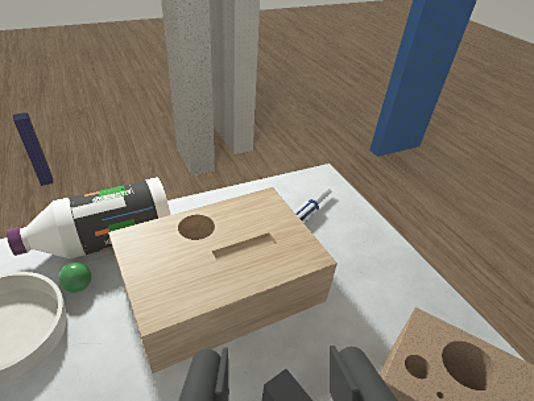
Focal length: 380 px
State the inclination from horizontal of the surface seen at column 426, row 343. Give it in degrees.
~0°.
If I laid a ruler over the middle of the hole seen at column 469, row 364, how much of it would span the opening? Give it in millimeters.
~40 mm.
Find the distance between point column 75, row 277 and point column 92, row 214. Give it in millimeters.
~70 mm.
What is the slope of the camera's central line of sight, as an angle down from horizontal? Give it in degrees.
~39°.
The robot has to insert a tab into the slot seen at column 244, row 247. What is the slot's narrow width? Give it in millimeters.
~18 mm.
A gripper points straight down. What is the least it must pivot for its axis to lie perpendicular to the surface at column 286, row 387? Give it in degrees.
~0°.
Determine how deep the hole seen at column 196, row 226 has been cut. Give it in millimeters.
~33 mm.
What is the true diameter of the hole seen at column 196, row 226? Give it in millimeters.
~40 mm.
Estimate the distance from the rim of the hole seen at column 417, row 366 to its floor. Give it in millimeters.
~22 mm.
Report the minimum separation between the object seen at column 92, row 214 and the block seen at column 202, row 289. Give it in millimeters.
~20 mm.
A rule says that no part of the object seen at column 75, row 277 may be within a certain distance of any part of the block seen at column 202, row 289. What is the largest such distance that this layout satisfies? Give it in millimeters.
~29 mm.
